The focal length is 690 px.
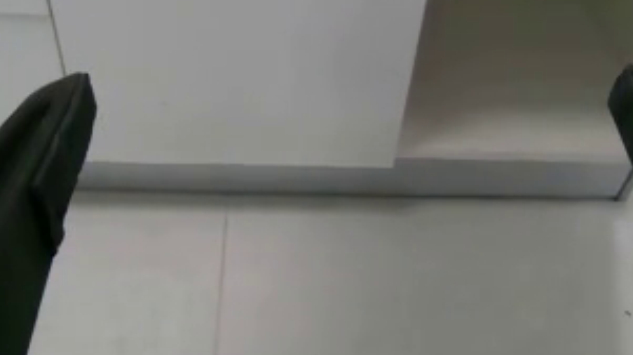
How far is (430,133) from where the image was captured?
2.943 ft

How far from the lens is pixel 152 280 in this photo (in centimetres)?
85.3

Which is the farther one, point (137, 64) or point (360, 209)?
point (360, 209)

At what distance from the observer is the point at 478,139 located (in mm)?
898

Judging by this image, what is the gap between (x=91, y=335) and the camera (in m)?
0.800

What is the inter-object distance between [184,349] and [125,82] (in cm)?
30.7

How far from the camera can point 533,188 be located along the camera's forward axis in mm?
981

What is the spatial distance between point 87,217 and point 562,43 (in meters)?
0.721

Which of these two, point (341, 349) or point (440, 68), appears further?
point (440, 68)

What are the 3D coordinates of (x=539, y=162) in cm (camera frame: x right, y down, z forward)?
(28.9, -1.9, 90.1)

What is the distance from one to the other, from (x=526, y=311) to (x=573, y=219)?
0.176 metres

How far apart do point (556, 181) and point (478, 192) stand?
110 millimetres

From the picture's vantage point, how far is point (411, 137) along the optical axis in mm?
890

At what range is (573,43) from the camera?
3.371 ft

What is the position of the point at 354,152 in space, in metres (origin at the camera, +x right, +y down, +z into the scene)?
(0.046, -0.030, 0.834)

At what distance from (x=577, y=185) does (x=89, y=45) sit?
679 millimetres

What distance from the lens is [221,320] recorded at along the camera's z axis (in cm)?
82.3

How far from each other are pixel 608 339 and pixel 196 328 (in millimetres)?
491

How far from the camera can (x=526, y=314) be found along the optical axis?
2.826 feet

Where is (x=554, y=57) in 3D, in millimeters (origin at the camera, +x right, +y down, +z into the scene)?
(347, -175, 1004)

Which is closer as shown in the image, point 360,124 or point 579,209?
point 360,124
